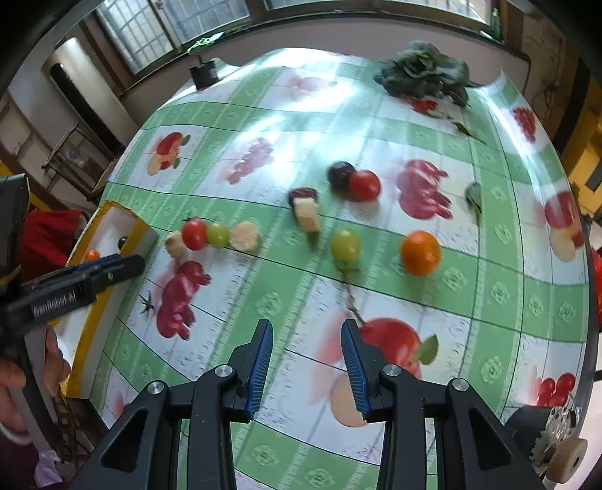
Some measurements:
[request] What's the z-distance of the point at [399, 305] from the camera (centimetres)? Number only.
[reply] 17.4
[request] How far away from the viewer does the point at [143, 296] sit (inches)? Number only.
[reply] 9.2
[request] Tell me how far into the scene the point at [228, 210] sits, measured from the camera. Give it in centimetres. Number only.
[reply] 25.1
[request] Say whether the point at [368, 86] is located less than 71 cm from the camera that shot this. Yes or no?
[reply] yes
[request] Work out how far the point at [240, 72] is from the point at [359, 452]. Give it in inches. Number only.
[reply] 23.9
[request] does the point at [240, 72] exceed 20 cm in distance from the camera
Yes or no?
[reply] yes
